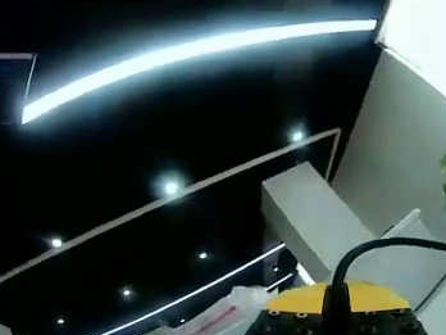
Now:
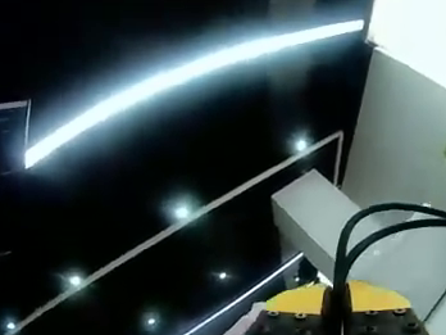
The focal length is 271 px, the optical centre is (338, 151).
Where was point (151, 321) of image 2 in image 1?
[127, 293]
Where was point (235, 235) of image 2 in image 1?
[220, 217]
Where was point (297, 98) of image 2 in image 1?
[301, 89]
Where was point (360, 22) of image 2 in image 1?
[373, 22]
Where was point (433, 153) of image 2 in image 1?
[430, 160]
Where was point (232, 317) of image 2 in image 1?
[209, 298]
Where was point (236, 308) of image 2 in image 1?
[213, 290]
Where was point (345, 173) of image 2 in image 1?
[337, 169]
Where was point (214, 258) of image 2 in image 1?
[197, 238]
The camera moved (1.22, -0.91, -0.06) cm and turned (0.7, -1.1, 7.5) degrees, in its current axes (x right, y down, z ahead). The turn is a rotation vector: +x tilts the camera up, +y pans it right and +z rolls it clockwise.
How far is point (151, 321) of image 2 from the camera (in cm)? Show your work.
Match in image 1: (127, 293)
Lens distortion: too large to triangulate
Depth by eye ≈ 302.3 cm
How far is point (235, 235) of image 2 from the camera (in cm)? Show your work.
Match in image 1: (220, 217)
Lens distortion: too large to triangulate
Depth by eye ≈ 362.1 cm
